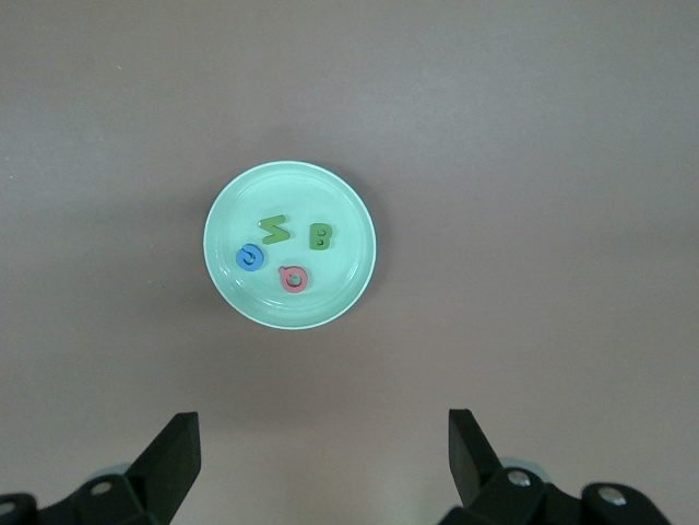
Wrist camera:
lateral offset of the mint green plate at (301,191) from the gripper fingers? 44 mm left
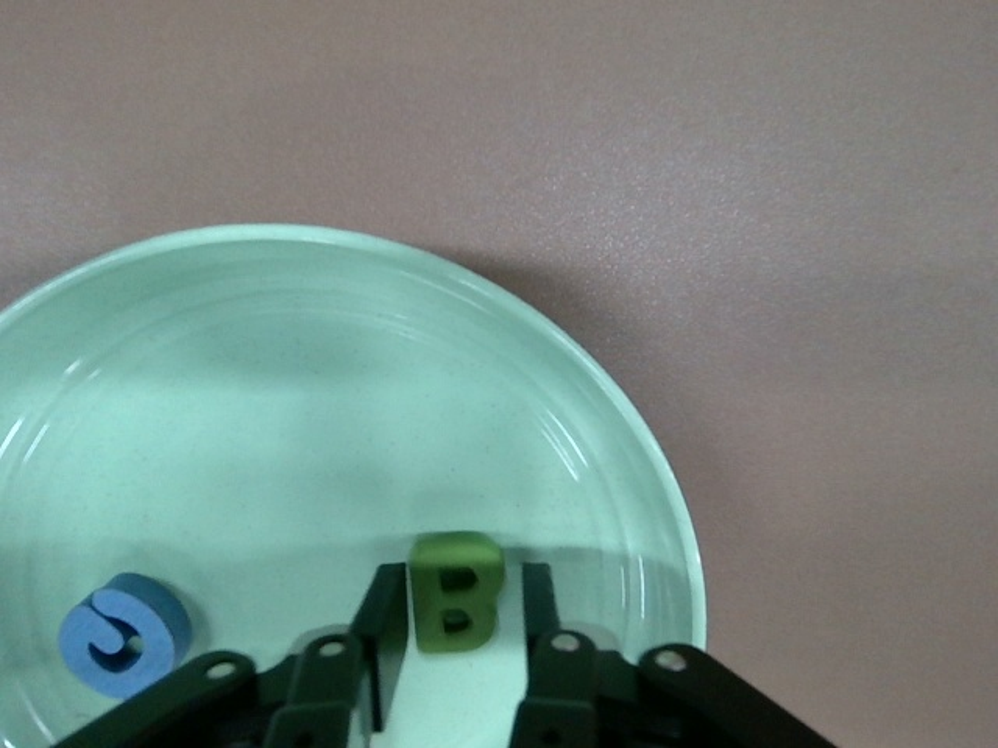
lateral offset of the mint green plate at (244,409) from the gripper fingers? 56 mm left
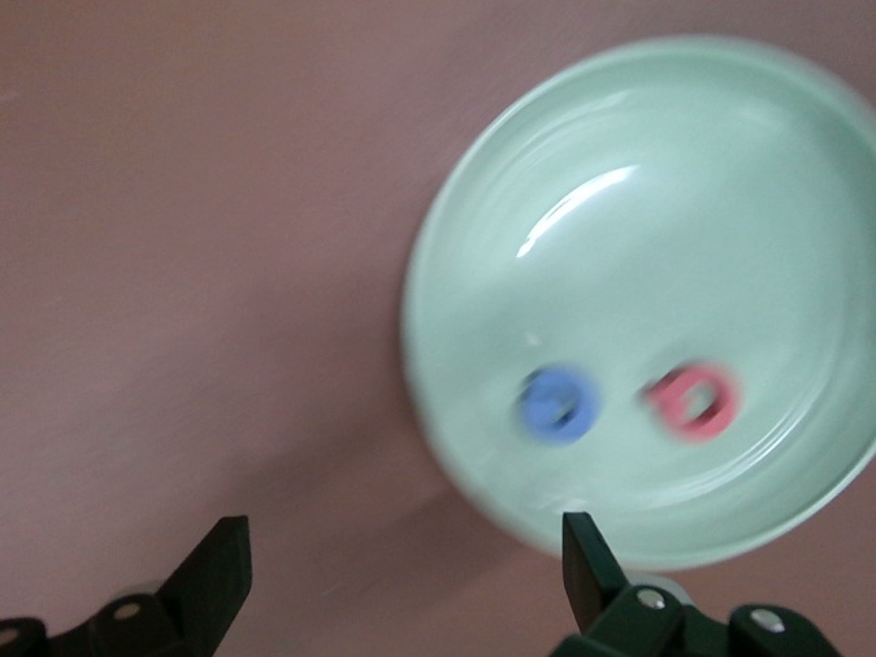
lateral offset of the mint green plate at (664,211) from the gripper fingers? 102 mm right
